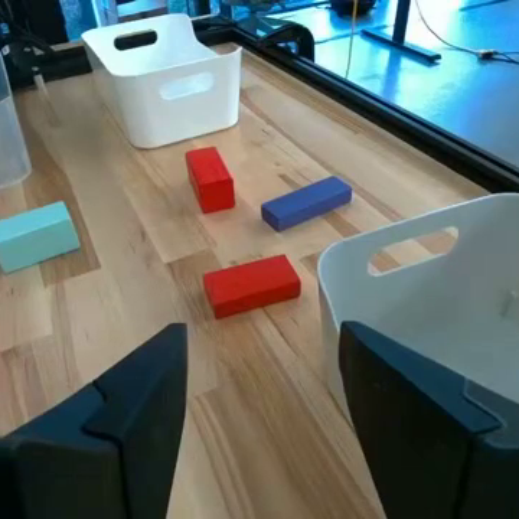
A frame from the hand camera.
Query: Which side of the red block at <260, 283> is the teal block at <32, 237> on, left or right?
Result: Left.
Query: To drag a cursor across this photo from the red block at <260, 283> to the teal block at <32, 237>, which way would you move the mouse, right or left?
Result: Left.
